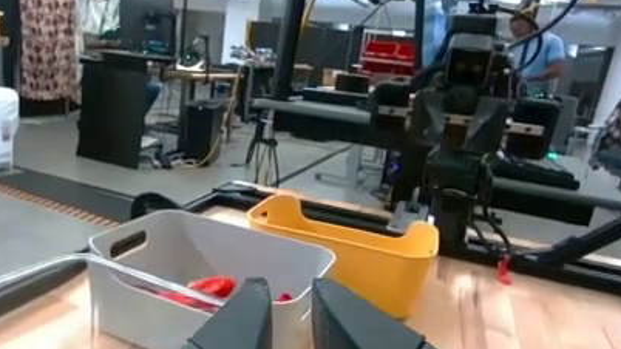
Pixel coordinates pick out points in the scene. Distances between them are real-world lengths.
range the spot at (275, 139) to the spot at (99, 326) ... 0.9 metres
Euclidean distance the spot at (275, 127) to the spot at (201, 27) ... 4.6 metres
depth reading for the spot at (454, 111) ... 0.6 metres
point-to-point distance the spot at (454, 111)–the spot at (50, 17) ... 5.9 metres
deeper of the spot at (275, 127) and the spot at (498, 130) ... the spot at (275, 127)
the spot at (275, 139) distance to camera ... 1.3 metres
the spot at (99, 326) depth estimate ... 0.4 metres
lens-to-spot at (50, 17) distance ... 5.4 metres
